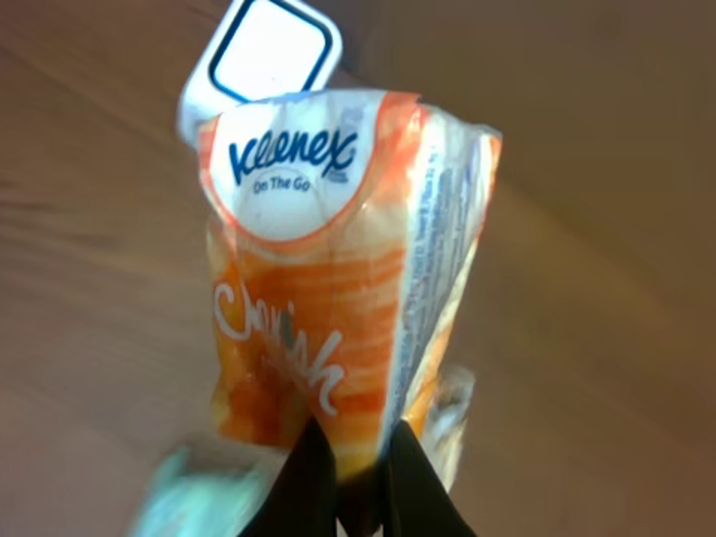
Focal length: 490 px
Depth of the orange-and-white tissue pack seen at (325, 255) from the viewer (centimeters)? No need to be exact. 8 cm
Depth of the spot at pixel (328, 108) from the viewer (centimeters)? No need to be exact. 8 cm
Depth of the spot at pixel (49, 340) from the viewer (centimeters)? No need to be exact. 34 cm
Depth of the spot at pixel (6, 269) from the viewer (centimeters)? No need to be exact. 35 cm
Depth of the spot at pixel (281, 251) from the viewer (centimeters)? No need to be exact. 8 cm
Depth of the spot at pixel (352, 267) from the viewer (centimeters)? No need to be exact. 8 cm
